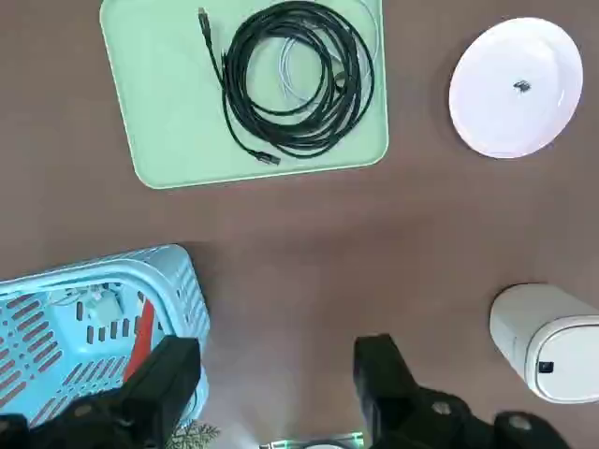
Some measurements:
Which one is more in the foreground, point (236, 48) or point (266, 307)?
[1] point (236, 48)
[2] point (266, 307)
[1]

Depth check: is point (222, 330) in front of point (200, 108) from the camera's point of view?
[1] No
[2] Yes
[1]

depth from camera for the charger at (106, 307)
[1] 30.4cm
[2] 15.9cm
[3] 111.6cm
[4] 58.2cm
[4]

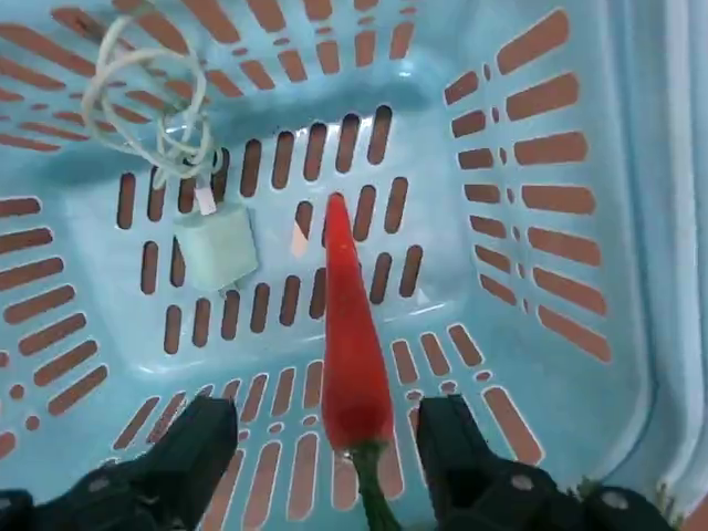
Which one is more in the foreground, the blue basket at (553, 221) or the charger at (216, 247)?
[1] the charger
[2] the blue basket
[2]

Depth check: is point (502, 409) in front of point (677, 95) from the camera's point of view?
[1] Yes
[2] No
[2]

depth from camera for point (347, 128)
[1] 9.5cm
[2] 48.5cm
[3] 16.4cm
[4] 28.2cm
[4]

